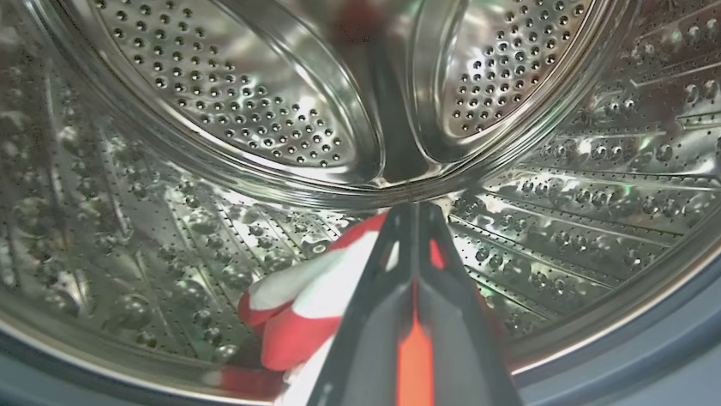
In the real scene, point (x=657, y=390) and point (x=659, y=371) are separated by 0.010m, point to point.
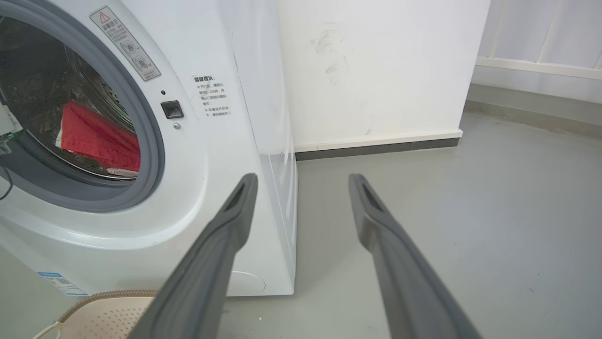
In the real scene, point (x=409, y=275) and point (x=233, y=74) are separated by 0.252m, point to point.
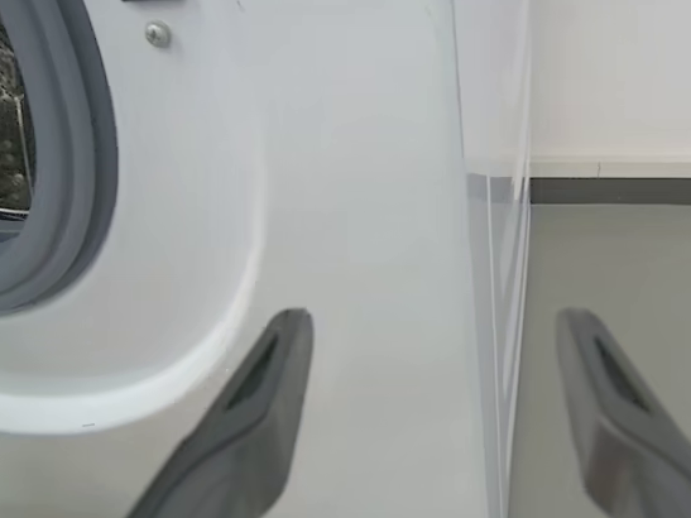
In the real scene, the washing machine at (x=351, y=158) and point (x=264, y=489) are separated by 0.141m, point to point.
